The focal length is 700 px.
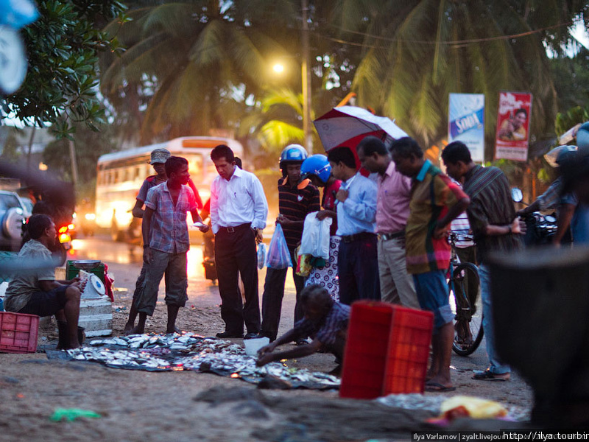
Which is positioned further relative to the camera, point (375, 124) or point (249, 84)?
point (249, 84)

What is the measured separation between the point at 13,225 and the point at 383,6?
851 inches

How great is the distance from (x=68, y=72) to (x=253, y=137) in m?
21.5

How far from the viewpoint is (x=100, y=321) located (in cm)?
771

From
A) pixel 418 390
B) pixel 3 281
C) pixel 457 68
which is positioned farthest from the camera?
pixel 457 68

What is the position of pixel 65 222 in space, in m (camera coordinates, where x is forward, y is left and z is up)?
(11.14, 3.67, -0.02)

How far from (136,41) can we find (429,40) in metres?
12.9

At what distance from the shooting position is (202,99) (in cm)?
2959

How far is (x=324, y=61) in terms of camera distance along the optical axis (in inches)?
1247

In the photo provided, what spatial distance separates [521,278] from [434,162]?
1040 inches

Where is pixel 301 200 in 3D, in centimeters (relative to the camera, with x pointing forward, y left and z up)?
(760, -8, 23)

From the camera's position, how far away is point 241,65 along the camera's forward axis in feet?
91.4

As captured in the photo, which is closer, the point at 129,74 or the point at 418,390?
the point at 418,390

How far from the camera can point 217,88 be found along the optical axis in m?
30.7

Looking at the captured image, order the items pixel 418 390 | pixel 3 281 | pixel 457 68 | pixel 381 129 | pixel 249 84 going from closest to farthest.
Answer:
pixel 418 390
pixel 381 129
pixel 3 281
pixel 457 68
pixel 249 84

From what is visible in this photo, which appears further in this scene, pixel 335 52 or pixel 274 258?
pixel 335 52

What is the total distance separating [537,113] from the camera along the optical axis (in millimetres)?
28057

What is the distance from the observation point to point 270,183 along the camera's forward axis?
30410 millimetres

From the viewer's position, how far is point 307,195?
7628 millimetres

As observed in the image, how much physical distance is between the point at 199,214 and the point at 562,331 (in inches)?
228

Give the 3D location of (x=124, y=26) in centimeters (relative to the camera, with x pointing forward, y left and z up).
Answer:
(2944, 719, 818)

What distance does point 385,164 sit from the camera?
5686 mm

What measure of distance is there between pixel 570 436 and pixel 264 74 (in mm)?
25072
